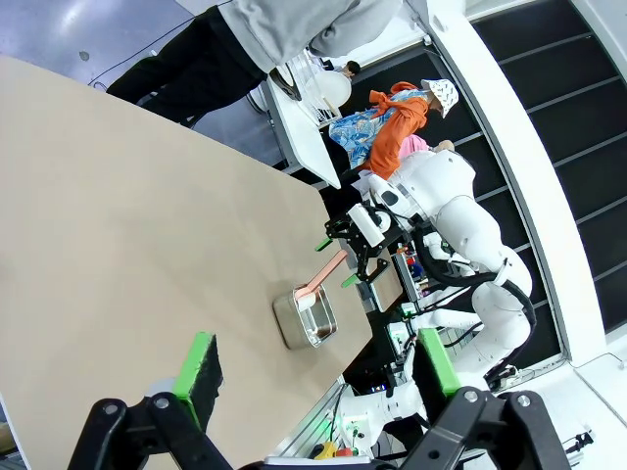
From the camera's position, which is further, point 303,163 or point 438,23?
point 438,23

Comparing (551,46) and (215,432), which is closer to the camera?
(215,432)

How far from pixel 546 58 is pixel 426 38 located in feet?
4.822

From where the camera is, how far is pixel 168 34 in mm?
2342

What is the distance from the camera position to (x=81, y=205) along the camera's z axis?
0.356 metres

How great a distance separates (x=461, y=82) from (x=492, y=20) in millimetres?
968

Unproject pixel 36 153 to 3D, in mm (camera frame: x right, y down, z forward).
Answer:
(-312, -98, 307)

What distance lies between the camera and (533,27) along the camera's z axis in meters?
3.118

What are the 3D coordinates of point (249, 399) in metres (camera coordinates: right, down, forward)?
(-0.097, 0.243, 0.500)

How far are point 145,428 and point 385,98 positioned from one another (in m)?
2.220

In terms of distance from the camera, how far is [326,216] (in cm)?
129.7

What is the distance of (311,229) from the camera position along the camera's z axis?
3.525ft

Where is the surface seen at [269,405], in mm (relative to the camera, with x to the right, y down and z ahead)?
(-71, 272, 540)

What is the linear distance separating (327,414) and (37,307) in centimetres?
92.9

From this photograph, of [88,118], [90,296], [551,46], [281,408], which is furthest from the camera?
[551,46]

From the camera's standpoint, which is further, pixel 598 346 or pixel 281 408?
pixel 598 346

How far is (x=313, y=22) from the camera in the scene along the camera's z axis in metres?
1.068

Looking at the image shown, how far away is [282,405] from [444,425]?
0.546 meters

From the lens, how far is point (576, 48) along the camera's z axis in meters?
2.942

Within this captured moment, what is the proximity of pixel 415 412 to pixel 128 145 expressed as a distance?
1.078 meters

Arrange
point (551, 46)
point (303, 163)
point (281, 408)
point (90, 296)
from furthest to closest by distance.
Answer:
point (551, 46) → point (303, 163) → point (281, 408) → point (90, 296)

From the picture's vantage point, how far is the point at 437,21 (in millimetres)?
3452

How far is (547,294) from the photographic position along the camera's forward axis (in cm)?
341.9
